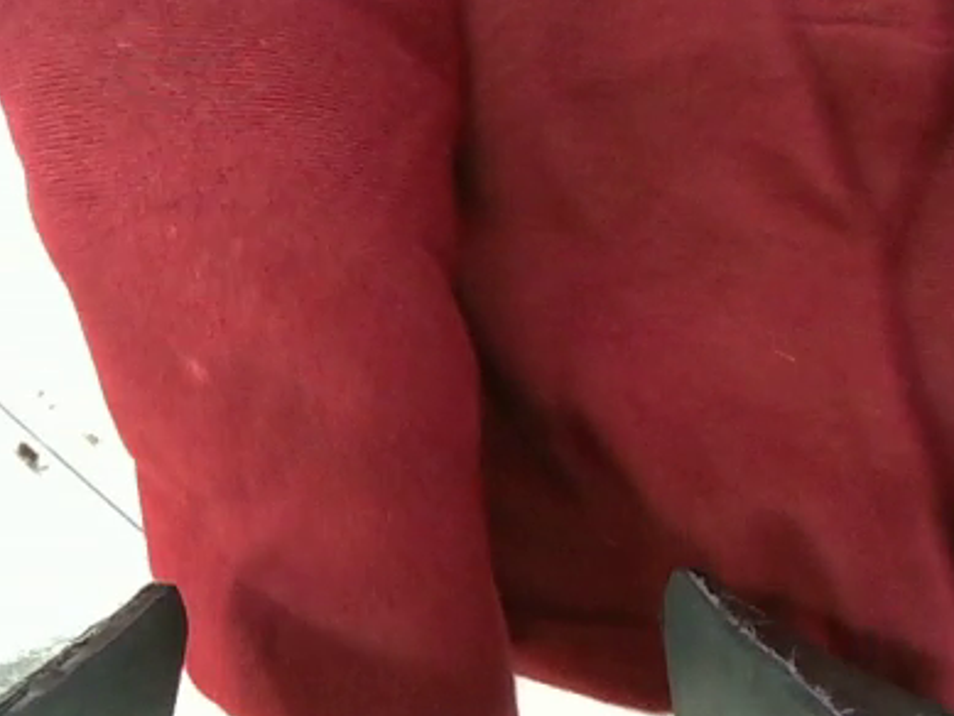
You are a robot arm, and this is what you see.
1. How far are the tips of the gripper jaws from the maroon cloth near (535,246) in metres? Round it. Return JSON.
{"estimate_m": 0.06}
